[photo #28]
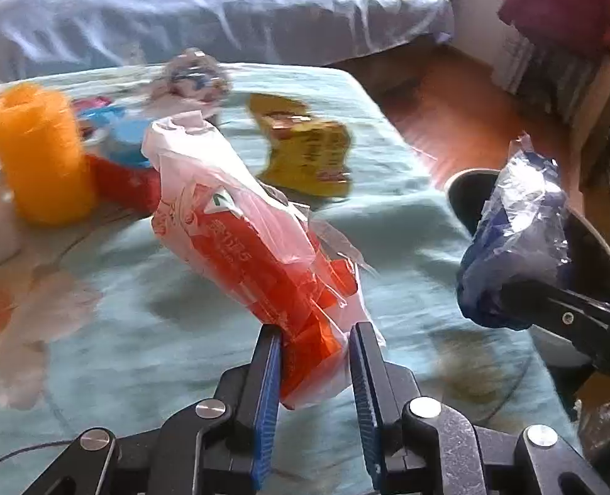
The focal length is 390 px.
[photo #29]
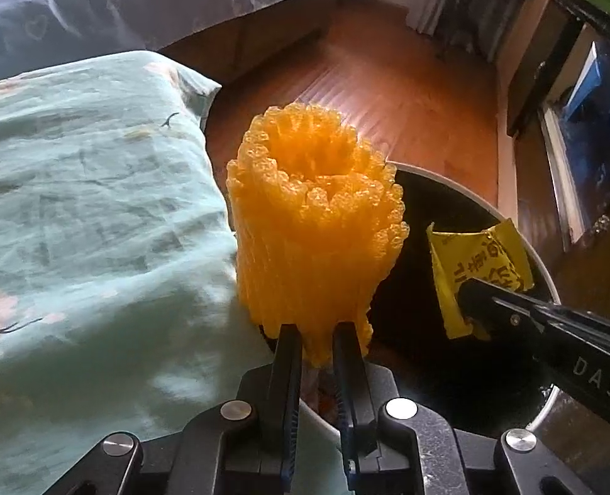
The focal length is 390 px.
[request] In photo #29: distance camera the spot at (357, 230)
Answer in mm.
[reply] 96 mm
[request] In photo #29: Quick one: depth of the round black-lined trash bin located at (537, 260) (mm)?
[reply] 227 mm
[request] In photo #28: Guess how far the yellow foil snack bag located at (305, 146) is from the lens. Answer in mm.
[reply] 212 mm
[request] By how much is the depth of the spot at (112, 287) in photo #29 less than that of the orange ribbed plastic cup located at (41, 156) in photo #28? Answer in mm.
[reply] 23 mm
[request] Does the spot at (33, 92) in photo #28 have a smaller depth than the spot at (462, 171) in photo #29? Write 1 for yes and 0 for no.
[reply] 1
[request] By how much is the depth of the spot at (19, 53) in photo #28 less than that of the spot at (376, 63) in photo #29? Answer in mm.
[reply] 1130 mm
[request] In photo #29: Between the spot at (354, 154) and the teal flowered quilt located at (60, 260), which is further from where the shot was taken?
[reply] the teal flowered quilt located at (60, 260)
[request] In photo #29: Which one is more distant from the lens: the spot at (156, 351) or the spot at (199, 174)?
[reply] the spot at (199, 174)
